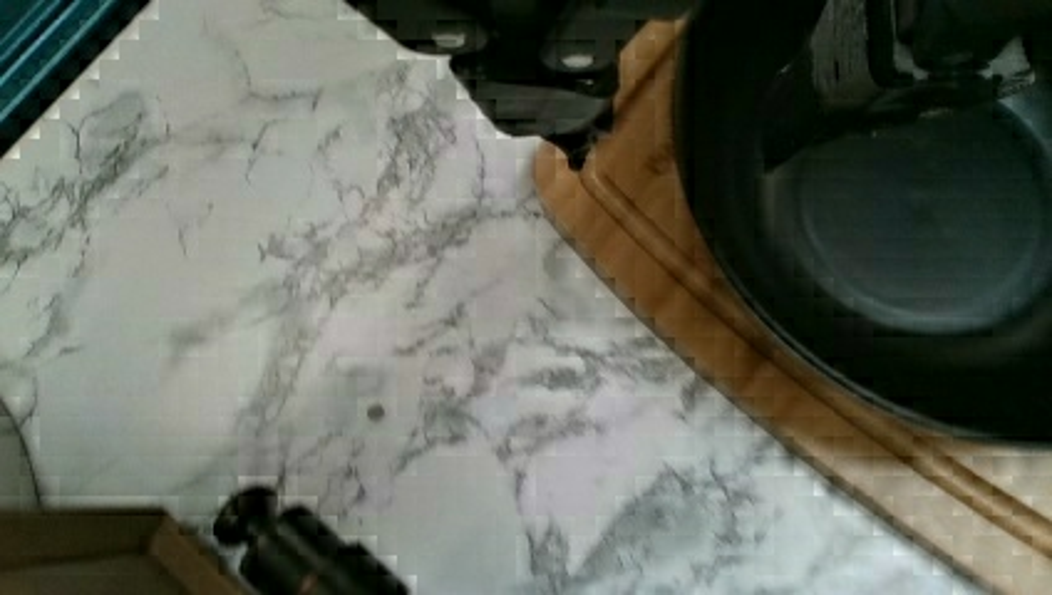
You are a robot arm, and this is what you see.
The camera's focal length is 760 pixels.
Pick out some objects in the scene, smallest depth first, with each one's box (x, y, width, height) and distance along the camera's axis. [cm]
brown cardboard box: [0, 508, 248, 87], 22.9 cm
wooden cutting board: [533, 22, 519, 571], 23.1 cm
black frying pan: [675, 0, 377, 444], 25.1 cm
teal plastic tray: [0, 0, 149, 151], 34.2 cm

